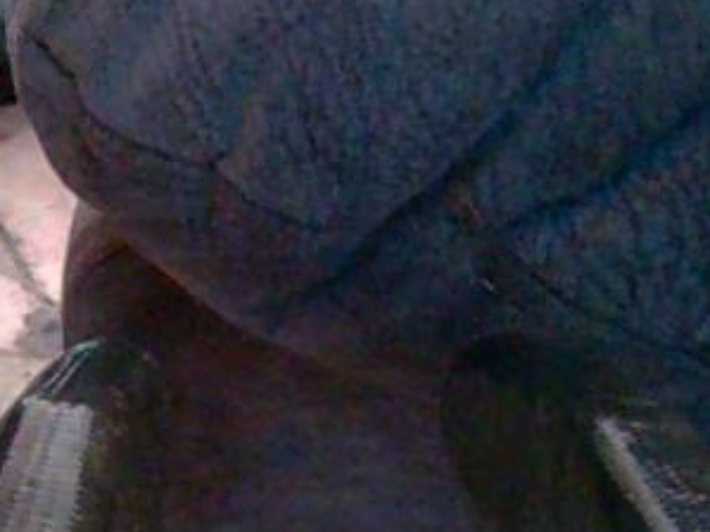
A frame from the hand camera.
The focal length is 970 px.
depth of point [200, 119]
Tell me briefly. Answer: The z-distance from the camera to point [200, 119] is 10.7 centimetres.
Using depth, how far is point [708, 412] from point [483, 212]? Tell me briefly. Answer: A string stretched from point [708, 412] to point [483, 212] would measure 3.6 centimetres.
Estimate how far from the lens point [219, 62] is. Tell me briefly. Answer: The estimated depth of point [219, 62] from the camera is 10.5 centimetres.
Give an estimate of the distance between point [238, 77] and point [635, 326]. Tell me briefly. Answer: As the crow flies, point [238, 77] to point [635, 326] is 5.0 centimetres.
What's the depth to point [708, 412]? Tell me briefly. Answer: The camera sees point [708, 412] at a depth of 11.3 centimetres.
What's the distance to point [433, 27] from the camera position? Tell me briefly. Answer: Looking through the camera, point [433, 27] is about 10.0 centimetres away.
